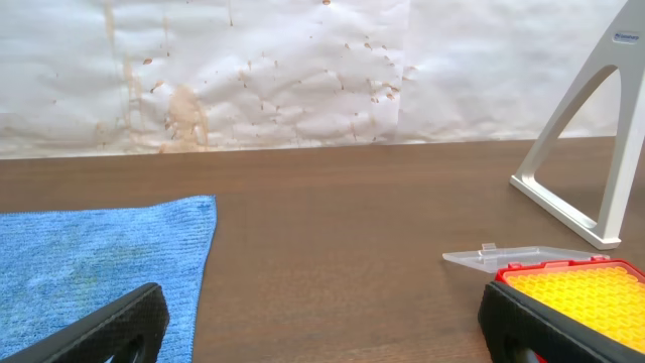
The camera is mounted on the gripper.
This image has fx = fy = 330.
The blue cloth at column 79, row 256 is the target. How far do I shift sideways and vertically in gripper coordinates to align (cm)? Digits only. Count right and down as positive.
[-26.8, 15.3]
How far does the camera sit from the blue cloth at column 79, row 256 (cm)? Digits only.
34.9
